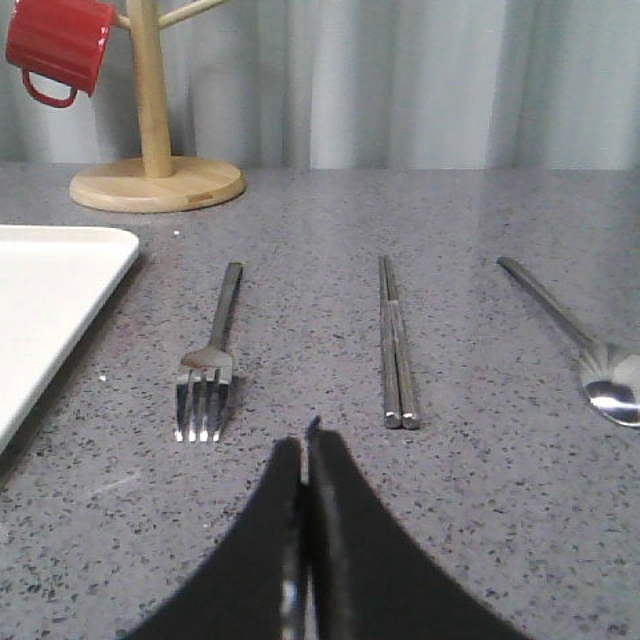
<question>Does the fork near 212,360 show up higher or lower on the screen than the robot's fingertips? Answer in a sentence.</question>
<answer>The fork near 212,360 is higher in the photo.</answer>
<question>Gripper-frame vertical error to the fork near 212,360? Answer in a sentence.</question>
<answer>For the arm to point straight at the fork near 212,360, its up/down shift in the end effector's frame is 5.6 cm down.</answer>
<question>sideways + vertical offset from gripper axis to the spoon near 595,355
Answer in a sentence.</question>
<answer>Move 13.7 cm to the right and 6.1 cm down.</answer>
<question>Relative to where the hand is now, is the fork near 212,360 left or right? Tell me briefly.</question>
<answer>The fork near 212,360? left.</answer>
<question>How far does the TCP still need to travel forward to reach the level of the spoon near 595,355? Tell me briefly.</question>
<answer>Around 18.8 cm to go.</answer>
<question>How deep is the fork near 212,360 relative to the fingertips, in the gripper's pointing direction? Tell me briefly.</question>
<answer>17.0 cm along the approach axis.</answer>
